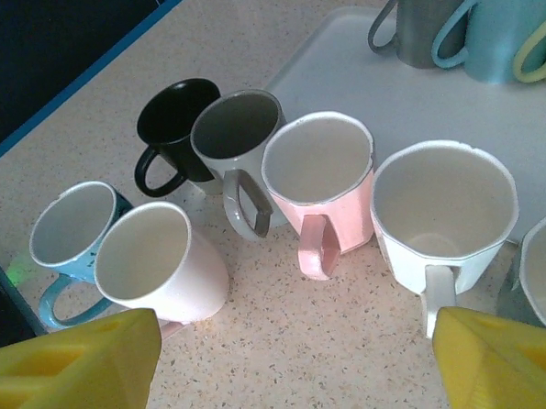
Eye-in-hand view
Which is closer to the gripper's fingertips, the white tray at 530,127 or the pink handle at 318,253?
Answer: pink handle
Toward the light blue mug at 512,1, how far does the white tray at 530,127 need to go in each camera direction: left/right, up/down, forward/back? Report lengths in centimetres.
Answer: left: 3.4, then up: 10.9, then back: 2.6
